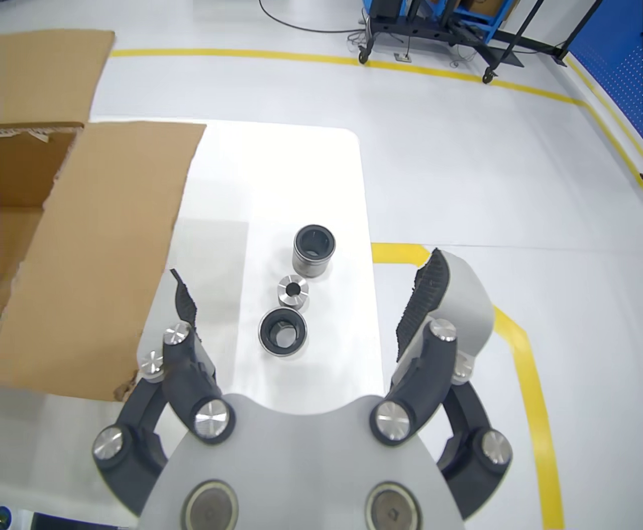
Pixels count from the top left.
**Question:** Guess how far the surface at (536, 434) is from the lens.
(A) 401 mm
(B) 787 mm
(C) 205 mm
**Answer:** B

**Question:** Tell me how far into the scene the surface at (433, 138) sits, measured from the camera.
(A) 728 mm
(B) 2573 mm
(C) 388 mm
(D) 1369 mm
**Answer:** D

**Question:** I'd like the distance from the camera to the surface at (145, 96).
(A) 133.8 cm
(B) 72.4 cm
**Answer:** A

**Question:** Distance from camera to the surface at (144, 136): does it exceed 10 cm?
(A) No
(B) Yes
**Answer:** B

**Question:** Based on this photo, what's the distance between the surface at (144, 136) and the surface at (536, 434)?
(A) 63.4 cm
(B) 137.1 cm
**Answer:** B

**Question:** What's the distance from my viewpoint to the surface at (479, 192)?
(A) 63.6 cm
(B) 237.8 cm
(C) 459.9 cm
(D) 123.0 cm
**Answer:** D

